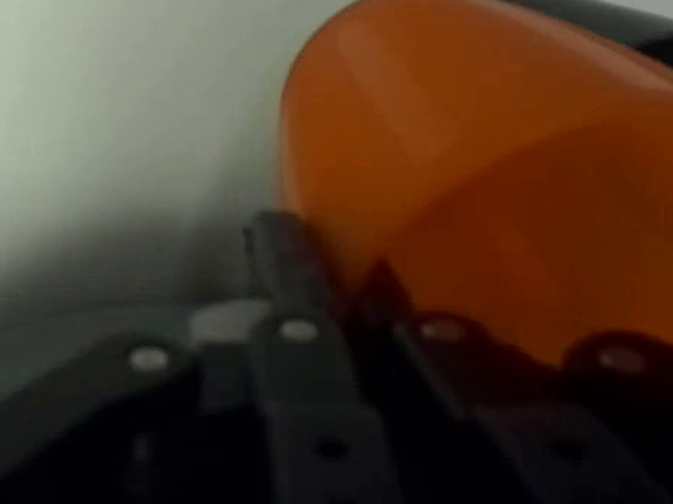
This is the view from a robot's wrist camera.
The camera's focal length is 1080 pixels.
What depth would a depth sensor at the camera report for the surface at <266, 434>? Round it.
10 centimeters
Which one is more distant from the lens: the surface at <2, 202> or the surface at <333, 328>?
the surface at <2, 202>
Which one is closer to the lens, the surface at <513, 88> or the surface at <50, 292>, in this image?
the surface at <513, 88>
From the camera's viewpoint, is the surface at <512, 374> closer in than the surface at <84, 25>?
yes
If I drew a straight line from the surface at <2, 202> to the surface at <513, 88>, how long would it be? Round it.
17 centimeters
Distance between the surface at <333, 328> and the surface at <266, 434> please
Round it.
3 centimeters
